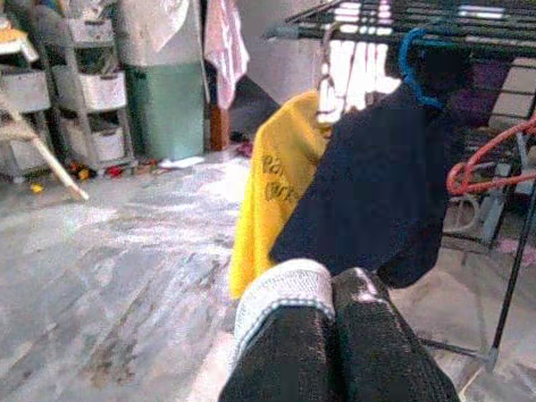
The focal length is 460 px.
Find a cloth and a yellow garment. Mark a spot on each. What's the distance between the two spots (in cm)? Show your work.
Cloth: at (370, 212), depth ≈ 72.9 cm
Yellow garment: at (290, 142), depth ≈ 74.6 cm
Offset in the image plane ≈ 17.5 cm
Depth offset = 74.6 − 72.9 = 1.7 cm
Distance = √(offset in the image plane² + depth offset²) = √(17.5² + 1.7²) = 17.6 cm
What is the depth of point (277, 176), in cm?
75.0
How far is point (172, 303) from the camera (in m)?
1.411
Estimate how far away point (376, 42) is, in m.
0.696
